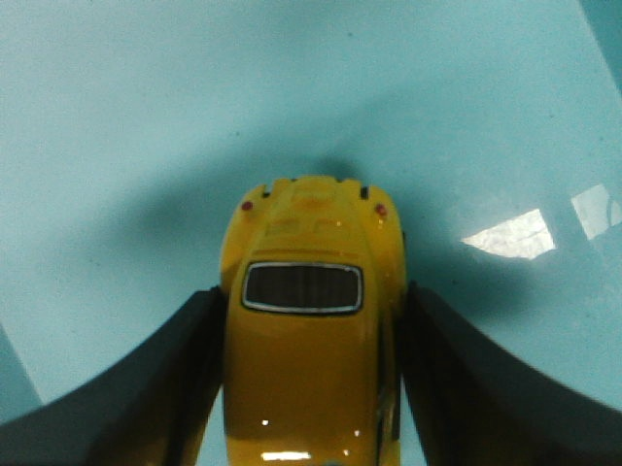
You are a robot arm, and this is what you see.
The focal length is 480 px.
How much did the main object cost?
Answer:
Can't tell from the photo.
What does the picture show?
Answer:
A yellow toy car sits between two dark gripper fingers above a pale blue-green surface.
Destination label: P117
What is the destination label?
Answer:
P117
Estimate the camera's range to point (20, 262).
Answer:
about 173 mm
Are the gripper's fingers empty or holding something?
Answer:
Holding something.
